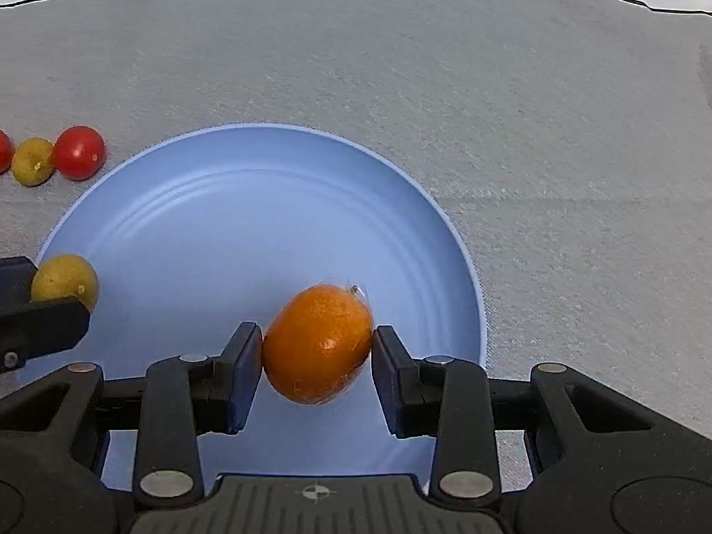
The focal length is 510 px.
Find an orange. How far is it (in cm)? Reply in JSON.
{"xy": [316, 345], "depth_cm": 13.6}
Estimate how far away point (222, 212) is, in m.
0.247
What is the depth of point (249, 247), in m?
0.238
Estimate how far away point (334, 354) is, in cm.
13.6
